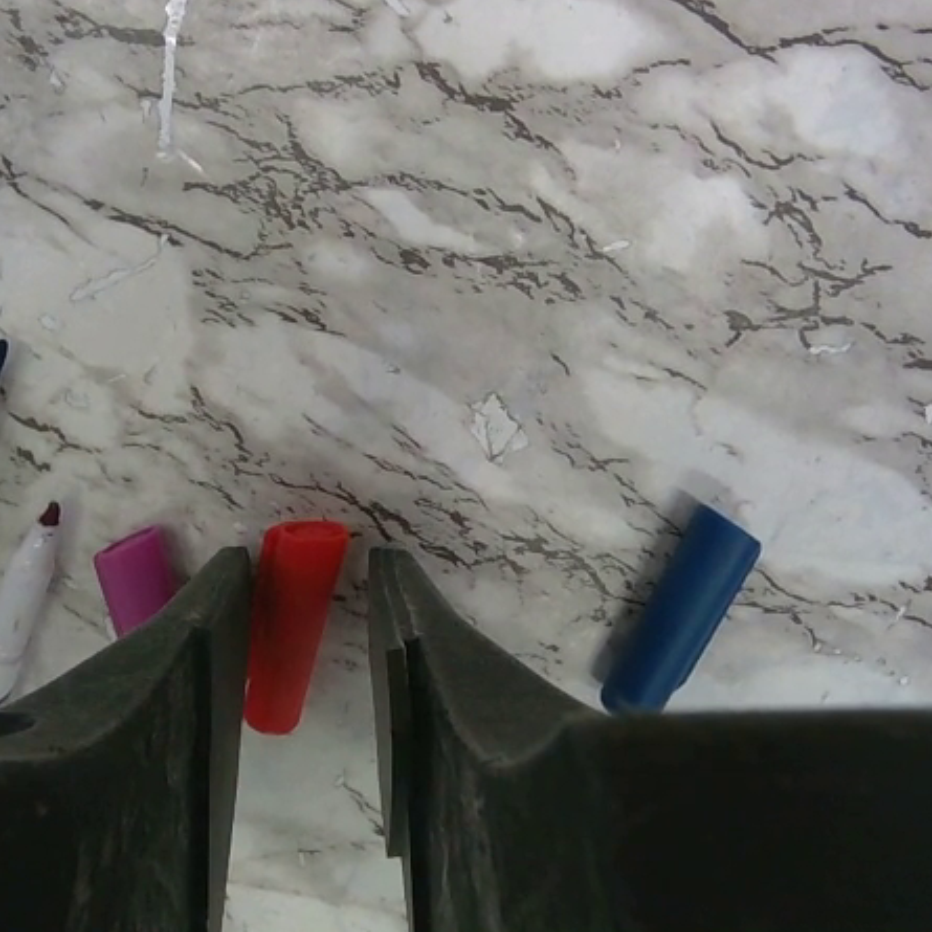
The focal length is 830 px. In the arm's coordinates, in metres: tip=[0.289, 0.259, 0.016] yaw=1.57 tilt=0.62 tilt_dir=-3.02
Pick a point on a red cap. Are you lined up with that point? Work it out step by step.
Red cap: at (304, 551)
Spot straight below the gripper: (309, 563)
Offset right in the image: about 0.000 m
Offset up in the image: about 0.004 m
Image right, in the arm's axes = (cos(yaw), sin(yaw)) = (cos(1.57), sin(1.57)) = (0.001, 1.000)
Image up, in the arm's axes = (-sin(yaw), cos(yaw)) = (-1.000, 0.001)
Move = offset right * image right + offset up * image up = 0.000 * (0.001, 1.000) + 0.004 * (-1.000, 0.001) = (-0.004, 0.000) m
Goal = tip + move = (0.289, 0.259) + (-0.004, 0.000) = (0.285, 0.259) m
Distance to move = sqrt((-0.004)^2 + 0.000^2) = 0.004 m
Lined up (within 0.02 m)? 0.004 < 0.02, so yes
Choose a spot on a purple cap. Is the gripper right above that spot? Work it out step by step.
Purple cap: at (137, 579)
Spot straight below the gripper: (309, 563)
Offset right in the image: about -0.030 m
Offset up in the image: about -0.002 m
Image right, in the arm's axes = (cos(yaw), sin(yaw)) = (cos(1.57), sin(1.57)) = (0.001, 1.000)
Image up, in the arm's axes = (-sin(yaw), cos(yaw)) = (-1.000, 0.001)
Move = offset right * image right + offset up * image up = -0.030 * (0.001, 1.000) + (-0.002) * (-1.000, 0.001) = (0.002, -0.030) m
Goal = tip + move = (0.289, 0.259) + (0.002, -0.030) = (0.291, 0.229) m
Distance to move = sqrt(0.002^2 + (-0.030)^2) = 0.030 m
Lined up (within 0.02 m)? 0.030 >= 0.02, so no
